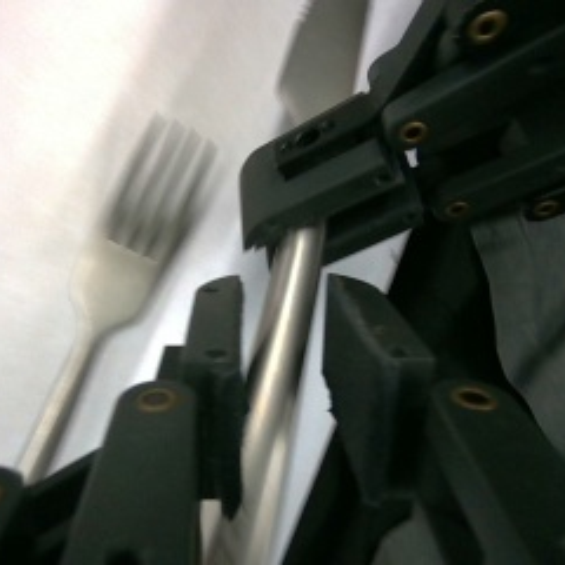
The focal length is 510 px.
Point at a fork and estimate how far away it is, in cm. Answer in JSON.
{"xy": [125, 257], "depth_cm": 16.0}
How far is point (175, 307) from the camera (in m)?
0.163
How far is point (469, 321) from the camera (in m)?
0.256
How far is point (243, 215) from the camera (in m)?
0.117
